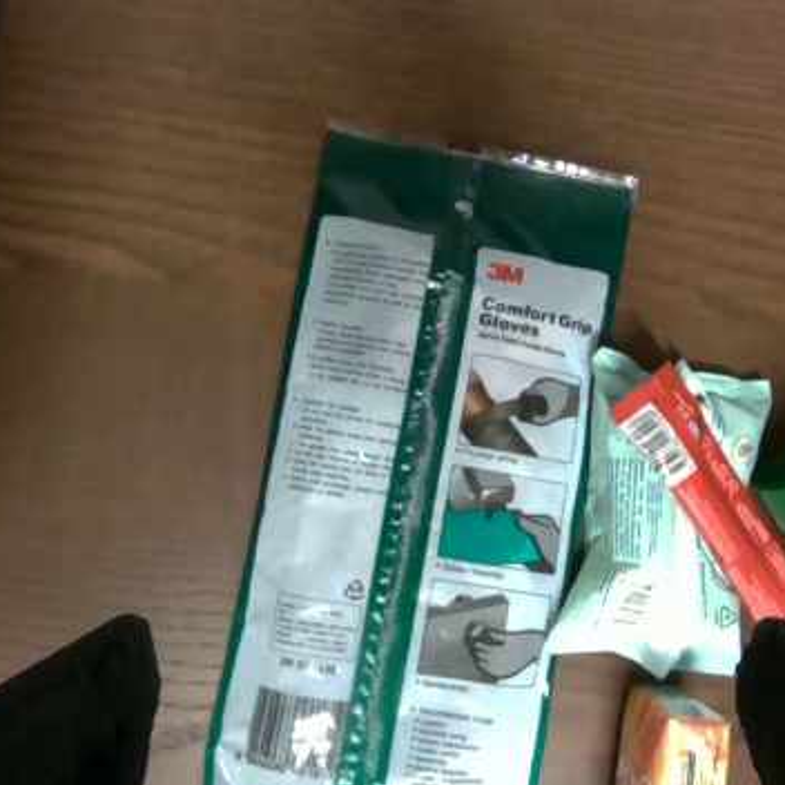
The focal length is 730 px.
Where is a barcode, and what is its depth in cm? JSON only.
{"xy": [295, 725], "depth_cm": 28.7}
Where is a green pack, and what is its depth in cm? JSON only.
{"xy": [384, 692], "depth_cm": 29.1}
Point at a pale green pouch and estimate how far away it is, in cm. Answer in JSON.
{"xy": [652, 603], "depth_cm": 28.8}
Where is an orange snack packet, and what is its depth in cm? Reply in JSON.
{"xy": [672, 761], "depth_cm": 26.4}
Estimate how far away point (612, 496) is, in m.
0.294
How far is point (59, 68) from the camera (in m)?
0.314
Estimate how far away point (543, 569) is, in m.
0.304
